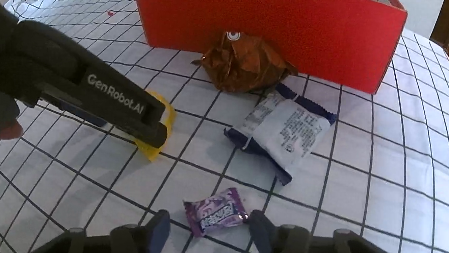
Hey, how wide's the purple candy located at <220, 211>?

roughly 2.3 cm

The purple candy located at <220, 211> length?

roughly 3.9 cm

